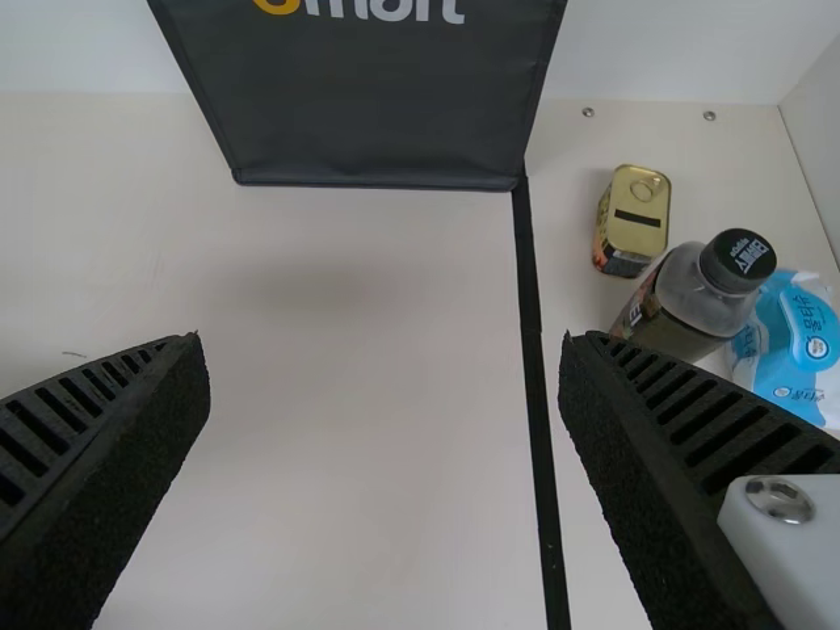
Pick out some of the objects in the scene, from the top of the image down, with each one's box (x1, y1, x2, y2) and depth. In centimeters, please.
black fabric bin: [150, 0, 566, 190], 43.2 cm
gold tin can: [593, 164, 672, 278], 47.2 cm
plastic bottle: [610, 228, 777, 362], 33.8 cm
blue wet wipes pack: [727, 270, 840, 429], 40.4 cm

